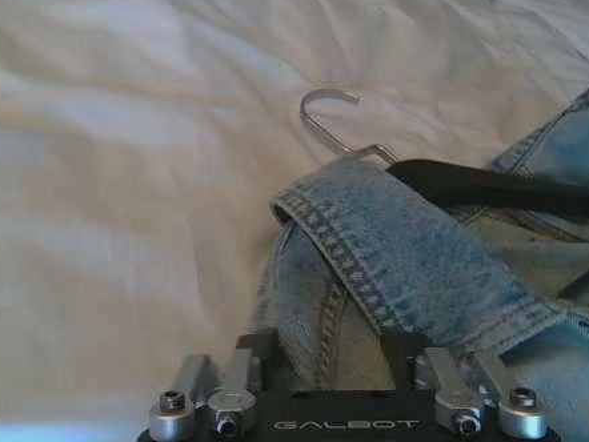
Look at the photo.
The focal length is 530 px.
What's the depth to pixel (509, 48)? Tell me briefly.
Looking through the camera, pixel (509, 48) is about 0.789 m away.
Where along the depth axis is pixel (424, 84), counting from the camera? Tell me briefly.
Pixel (424, 84) lies at roughly 0.541 m from the camera.
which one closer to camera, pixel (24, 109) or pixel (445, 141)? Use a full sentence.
Of pixel (445, 141) and pixel (24, 109), the one nearer the lens is pixel (24, 109).
